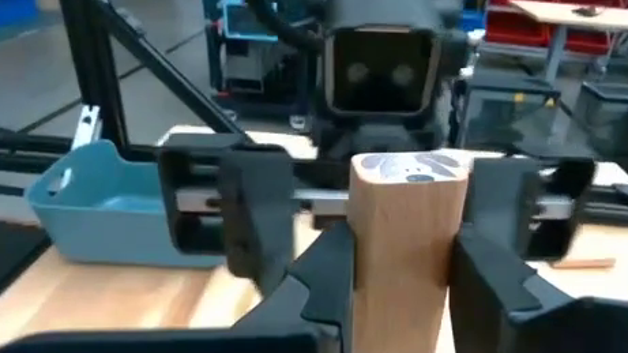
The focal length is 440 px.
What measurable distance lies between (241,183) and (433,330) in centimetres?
8.7

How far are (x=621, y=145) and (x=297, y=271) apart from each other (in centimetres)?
250.8

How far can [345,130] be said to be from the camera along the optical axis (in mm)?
201

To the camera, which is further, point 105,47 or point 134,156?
point 134,156

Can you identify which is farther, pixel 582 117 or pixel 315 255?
pixel 582 117

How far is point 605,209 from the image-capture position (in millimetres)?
540

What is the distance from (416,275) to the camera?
0.098 m

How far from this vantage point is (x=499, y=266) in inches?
3.07

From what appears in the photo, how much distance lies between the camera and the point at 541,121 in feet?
7.091

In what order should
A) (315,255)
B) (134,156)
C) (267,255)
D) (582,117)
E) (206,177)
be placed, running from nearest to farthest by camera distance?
(315,255) < (267,255) < (206,177) < (134,156) < (582,117)

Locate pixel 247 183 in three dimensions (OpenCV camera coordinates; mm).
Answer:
(-24, 2, 162)

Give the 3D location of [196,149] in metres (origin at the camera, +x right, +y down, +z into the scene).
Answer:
(-0.046, -0.011, 0.178)

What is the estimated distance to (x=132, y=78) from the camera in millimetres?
3393

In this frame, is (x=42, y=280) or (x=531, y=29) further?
(x=531, y=29)

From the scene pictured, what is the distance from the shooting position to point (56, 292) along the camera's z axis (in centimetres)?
43.6

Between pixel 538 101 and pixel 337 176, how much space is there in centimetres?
224.1

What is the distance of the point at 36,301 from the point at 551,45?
3.054 m

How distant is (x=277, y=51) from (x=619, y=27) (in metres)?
1.996

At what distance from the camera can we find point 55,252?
19.02 inches

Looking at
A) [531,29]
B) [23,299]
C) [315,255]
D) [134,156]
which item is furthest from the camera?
[531,29]

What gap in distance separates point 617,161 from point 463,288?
2.529 metres

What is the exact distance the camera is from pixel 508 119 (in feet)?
7.055

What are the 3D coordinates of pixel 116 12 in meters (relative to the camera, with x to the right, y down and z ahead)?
(-0.215, -0.179, 0.491)
